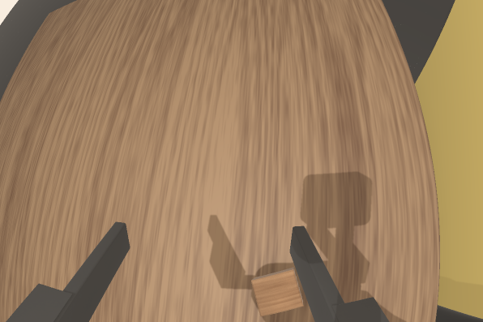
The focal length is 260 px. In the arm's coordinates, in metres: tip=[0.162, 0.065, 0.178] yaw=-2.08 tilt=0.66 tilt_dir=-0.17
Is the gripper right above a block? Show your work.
Block: at (277, 292)
Spot straight below the gripper: (251, 244)
Error right in the picture ≈ 0.029 m
Error up in the picture ≈ -0.048 m
Picture right, in the arm's axes = (cos(yaw), sin(yaw)) = (cos(-2.08), sin(-2.08)) = (-0.487, -0.873)
Picture up, in the arm's axes = (-sin(yaw), cos(yaw)) = (0.873, -0.487)
Move = error right × picture right + error up × picture up = 0.029 × (-0.487, -0.873) + (-0.048) × (0.873, -0.487) = (-0.056, -0.002) m
Goal = tip + move = (0.162, 0.065) + (-0.056, -0.002) = (0.106, 0.063) m
Length of the move = √((-0.056)² + (-0.002)²) = 0.056 m
Lined up (within 0.02 m)? 0.056 ≥ 0.02, so no
